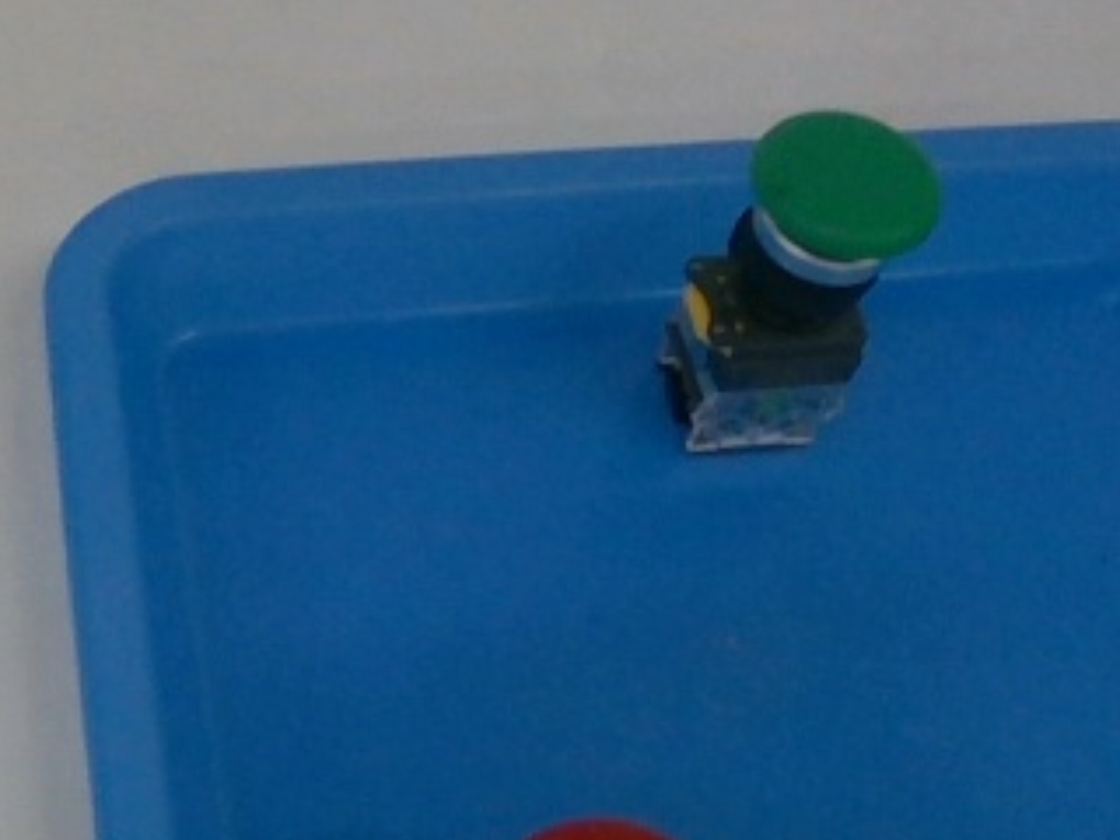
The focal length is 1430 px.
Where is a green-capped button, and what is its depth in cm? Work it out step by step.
Pixel: (845, 187)
Edges: (754, 187), (939, 187)
Size in the image = 939 − 754 = 185 px
True size ≈ 3.7 cm
Distance from the camera = focal length × true size ÷ size in the image = 1430 × 3.7 ÷ 185 = 28.6 cm
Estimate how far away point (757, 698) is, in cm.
30.2
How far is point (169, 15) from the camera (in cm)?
39.4
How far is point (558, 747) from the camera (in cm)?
29.2
